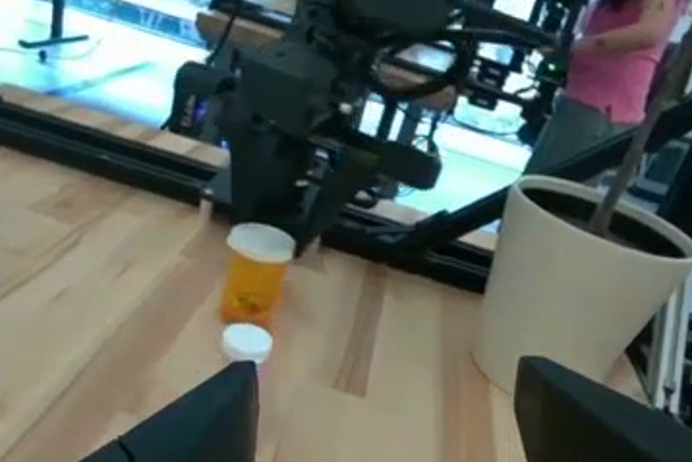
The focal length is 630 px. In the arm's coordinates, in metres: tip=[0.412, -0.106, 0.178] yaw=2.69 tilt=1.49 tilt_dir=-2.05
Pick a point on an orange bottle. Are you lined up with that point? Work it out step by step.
Orange bottle: at (259, 277)
Going straight down, the gripper lands: below the image
Error right in the image ≈ -0.022 m
Error up in the image ≈ 0.296 m
Image right, in the arm's axes = (cos(yaw), sin(yaw)) = (cos(2.69), sin(2.69)) = (-0.900, 0.436)
Image up, in the arm's axes = (-sin(yaw), cos(yaw)) = (-0.436, -0.900)
Move = error right × image right + error up × image up = -0.022 × (-0.900, 0.436) + 0.296 × (-0.436, -0.900) = (-0.109, -0.276) m
New position = tip + move = (0.412, -0.106) + (-0.109, -0.276) = (0.303, -0.382) m
Length of the move = √((-0.109)² + (-0.276)²) = 0.297 m
Lined up (within 0.02 m)? 0.297 ≥ 0.02, so no
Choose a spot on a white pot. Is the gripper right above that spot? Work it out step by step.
White pot: at (576, 292)
Going straight down, the gripper lands: below the image
Error right in the image ≈ 0.180 m
Error up in the image ≈ 0.278 m
Image right, in the arm's axes = (cos(yaw), sin(yaw)) = (cos(2.69), sin(2.69)) = (-0.900, 0.436)
Image up, in the arm's axes = (-sin(yaw), cos(yaw)) = (-0.436, -0.900)
Move = error right × image right + error up × image up = 0.180 × (-0.900, 0.436) + 0.278 × (-0.436, -0.900) = (-0.283, -0.172) m
New position = tip + move = (0.412, -0.106) + (-0.283, -0.172) = (0.129, -0.278) m
Length of the move = √((-0.283)² + (-0.172)²) = 0.331 m
Lined up (within 0.02 m)? 0.331 ≥ 0.02, so no
